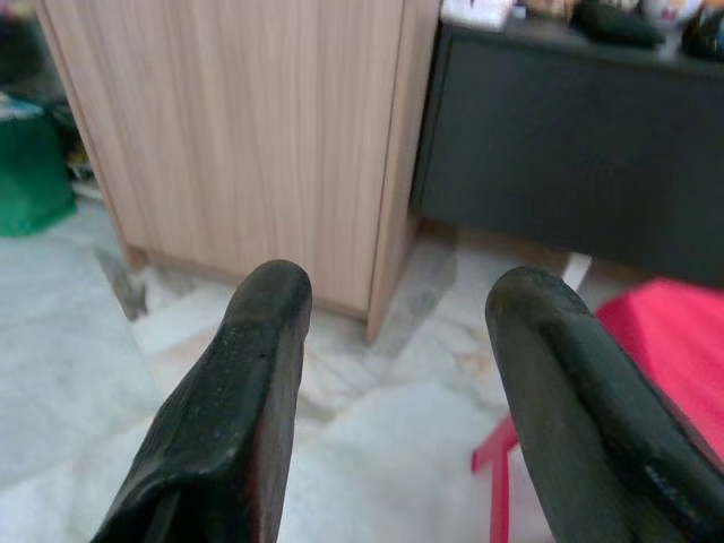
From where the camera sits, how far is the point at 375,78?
58.6 cm

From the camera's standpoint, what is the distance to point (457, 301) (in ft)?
3.415

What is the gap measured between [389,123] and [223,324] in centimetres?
58.5

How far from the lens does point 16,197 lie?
102.2 cm

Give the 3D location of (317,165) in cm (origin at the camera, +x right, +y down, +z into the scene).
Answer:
(-7.5, -16.3, 70.0)

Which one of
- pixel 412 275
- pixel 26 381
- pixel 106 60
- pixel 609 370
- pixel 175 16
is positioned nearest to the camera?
pixel 609 370

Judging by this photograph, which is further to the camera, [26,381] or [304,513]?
[26,381]

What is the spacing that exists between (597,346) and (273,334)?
0.164 feet

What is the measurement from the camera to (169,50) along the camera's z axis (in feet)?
2.158

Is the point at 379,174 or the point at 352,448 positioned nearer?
the point at 379,174

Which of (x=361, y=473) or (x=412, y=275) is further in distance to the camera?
(x=412, y=275)

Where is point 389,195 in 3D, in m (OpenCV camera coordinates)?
(0.036, -0.117, 0.693)

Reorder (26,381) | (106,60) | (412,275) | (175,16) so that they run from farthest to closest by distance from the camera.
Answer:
(412,275)
(26,381)
(106,60)
(175,16)

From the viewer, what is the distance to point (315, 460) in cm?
74.1

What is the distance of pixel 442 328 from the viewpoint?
974mm

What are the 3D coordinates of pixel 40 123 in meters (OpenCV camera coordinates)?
(-0.742, -0.339, 1.034)

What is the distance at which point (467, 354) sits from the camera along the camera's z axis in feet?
3.049

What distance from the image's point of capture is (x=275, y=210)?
2.573ft

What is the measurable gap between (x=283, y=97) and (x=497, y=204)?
16.51 inches

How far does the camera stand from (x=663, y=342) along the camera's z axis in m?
0.391

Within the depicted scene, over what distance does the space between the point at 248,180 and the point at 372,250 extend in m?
0.238

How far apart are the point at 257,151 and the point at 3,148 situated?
2.203 ft

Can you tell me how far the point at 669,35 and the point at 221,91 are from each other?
0.741 meters
